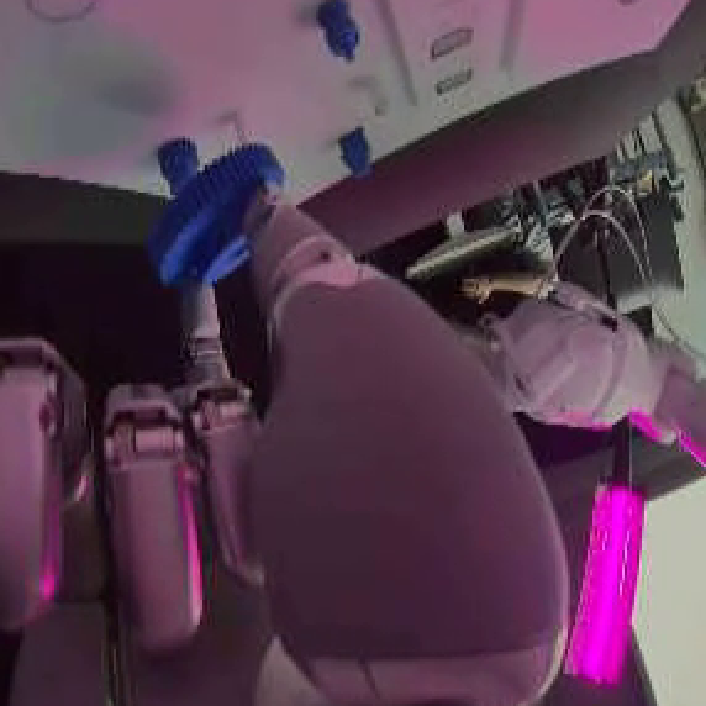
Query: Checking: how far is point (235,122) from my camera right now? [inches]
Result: 6.1 inches.
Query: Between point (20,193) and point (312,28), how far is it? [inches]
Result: 6.7 inches.
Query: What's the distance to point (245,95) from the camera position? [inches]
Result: 5.5 inches.
